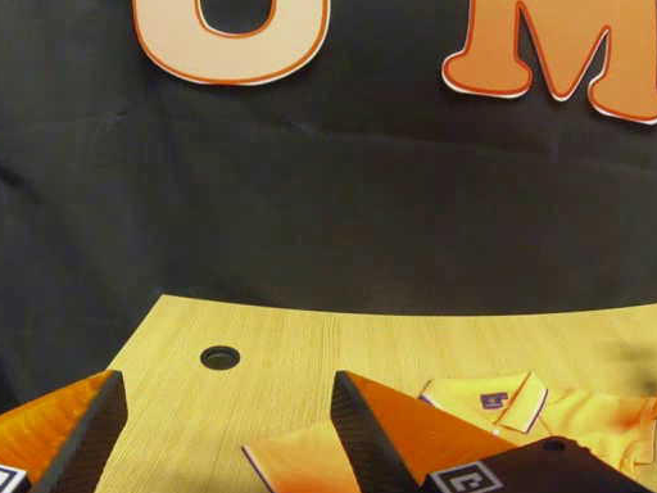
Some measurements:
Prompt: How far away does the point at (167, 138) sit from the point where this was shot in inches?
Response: 21.6

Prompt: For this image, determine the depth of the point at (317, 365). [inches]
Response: 21.4

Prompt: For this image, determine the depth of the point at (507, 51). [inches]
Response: 16.8

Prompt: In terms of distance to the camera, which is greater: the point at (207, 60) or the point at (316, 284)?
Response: point at (316, 284)

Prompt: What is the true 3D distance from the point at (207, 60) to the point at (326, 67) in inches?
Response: 6.4

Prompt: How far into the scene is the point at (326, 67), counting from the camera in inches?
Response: 18.5

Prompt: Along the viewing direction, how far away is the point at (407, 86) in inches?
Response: 18.6

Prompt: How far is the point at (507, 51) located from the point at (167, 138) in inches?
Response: 19.5

